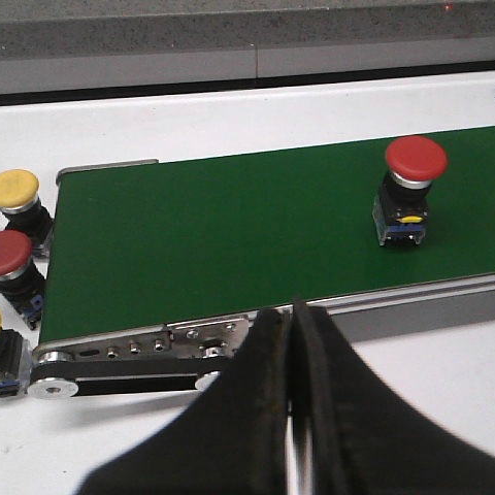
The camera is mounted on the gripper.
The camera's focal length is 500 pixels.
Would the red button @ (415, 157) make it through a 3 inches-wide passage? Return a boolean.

true

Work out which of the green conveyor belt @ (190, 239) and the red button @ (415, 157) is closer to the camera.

The red button is closer to the camera.

